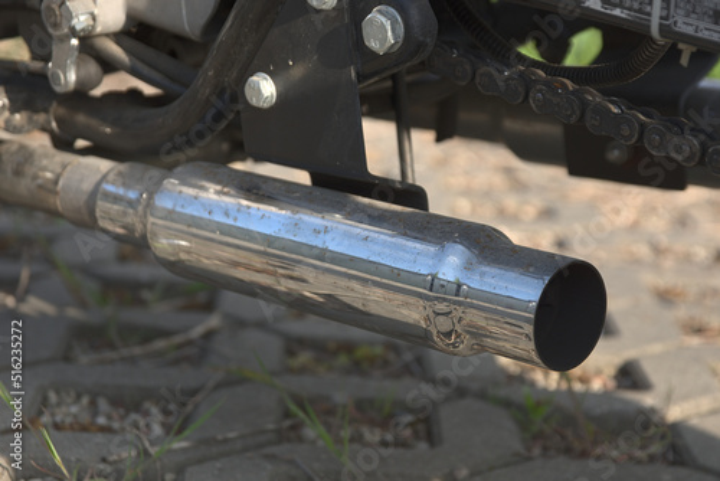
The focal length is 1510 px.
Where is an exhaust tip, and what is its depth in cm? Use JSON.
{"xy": [569, 316], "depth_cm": 69.3}
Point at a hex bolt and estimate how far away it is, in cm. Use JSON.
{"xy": [383, 30], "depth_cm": 68.6}
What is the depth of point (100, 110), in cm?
83.2
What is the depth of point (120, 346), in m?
0.99
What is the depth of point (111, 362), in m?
0.97
